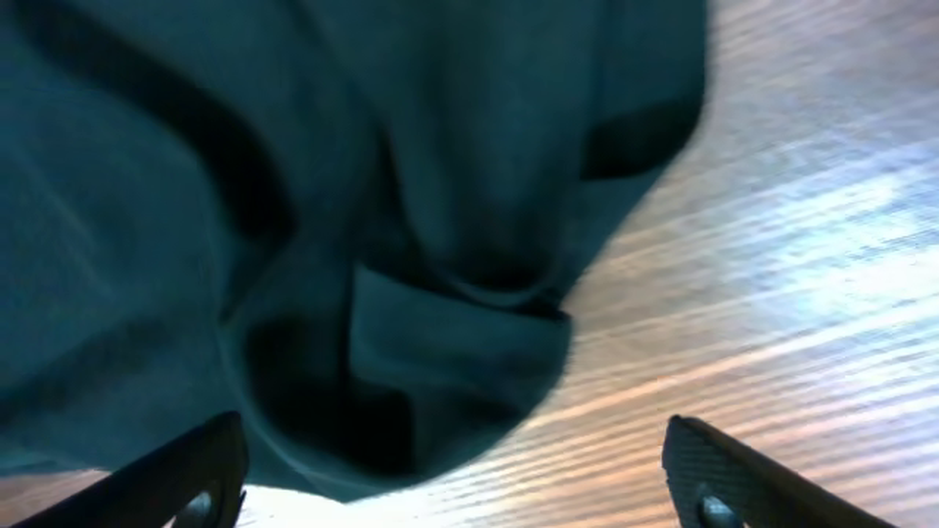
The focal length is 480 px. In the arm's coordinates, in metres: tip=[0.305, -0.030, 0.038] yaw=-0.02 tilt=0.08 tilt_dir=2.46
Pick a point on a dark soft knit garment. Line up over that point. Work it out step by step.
Dark soft knit garment: pixel (324, 184)
Spot straight below the gripper: (474, 330)
Offset right in the image: about -0.041 m
Offset up in the image: about 0.040 m
Image right, in the arm's axes = (cos(yaw), sin(yaw)) = (cos(-0.02), sin(-0.02)) = (1.000, -0.020)
Image up, in the arm's axes = (-sin(yaw), cos(yaw)) = (0.020, 1.000)
Move = offset right * image right + offset up * image up = -0.041 * (1.000, -0.020) + 0.040 * (0.020, 1.000) = (-0.040, 0.041) m
Target = tip + move = (0.305, -0.030) + (-0.040, 0.041) = (0.265, 0.011) m
Distance to move = sqrt((-0.040)^2 + 0.041^2) = 0.057 m
Lined up already (within 0.02 m)? 0.057 >= 0.02, so no
